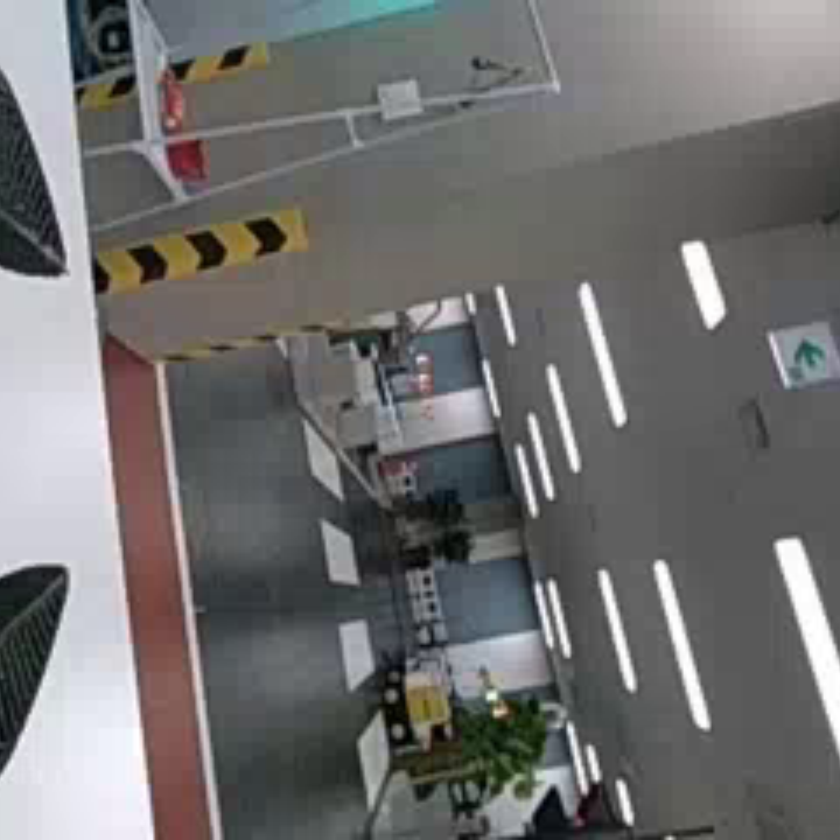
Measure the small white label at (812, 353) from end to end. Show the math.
True size ≈ 23.7 cm
Edges: (777, 362), (838, 348)
Apparent size = √((838 - 777)² + (362 - 348)²) = 63 px
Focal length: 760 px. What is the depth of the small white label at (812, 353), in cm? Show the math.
Depth = focal length × true size / apparent size = 760 × 23.7 / 63 = 285.9 cm
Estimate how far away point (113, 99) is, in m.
2.491
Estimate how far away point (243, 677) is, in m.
3.681
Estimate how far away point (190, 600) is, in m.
3.144
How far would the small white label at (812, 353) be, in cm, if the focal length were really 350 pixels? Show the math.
Depth = focal length × true size / apparent size = 350 × 23.7 / 63 = 131.7 cm
